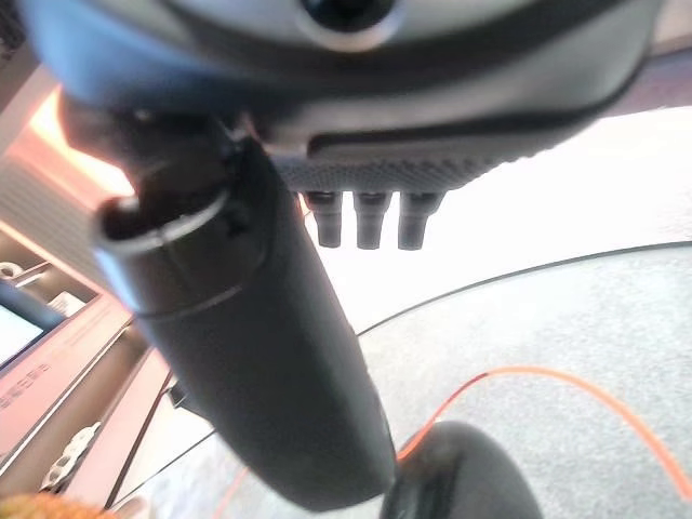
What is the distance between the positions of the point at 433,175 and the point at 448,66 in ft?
0.078

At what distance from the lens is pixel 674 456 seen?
117 millimetres

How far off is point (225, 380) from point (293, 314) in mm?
19

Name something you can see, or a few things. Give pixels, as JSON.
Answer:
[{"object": "thin orange cord", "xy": [572, 380]}]

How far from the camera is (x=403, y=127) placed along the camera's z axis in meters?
0.050

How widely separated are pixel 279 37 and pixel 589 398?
0.186 meters

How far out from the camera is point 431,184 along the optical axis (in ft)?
0.237

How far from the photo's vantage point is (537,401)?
0.175 meters

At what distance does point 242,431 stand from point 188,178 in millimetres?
53

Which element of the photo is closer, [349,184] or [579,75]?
[579,75]

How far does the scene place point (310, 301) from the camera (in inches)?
2.65

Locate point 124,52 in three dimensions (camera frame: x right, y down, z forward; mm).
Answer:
(-29, -28, 42)

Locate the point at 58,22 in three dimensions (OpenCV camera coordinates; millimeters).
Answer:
(-35, -31, 39)

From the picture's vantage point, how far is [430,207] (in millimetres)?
113

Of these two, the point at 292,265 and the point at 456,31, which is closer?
the point at 456,31

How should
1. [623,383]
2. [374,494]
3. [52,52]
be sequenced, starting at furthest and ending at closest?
[623,383]
[374,494]
[52,52]

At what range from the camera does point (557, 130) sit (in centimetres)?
4.9

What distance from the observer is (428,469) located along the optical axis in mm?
136
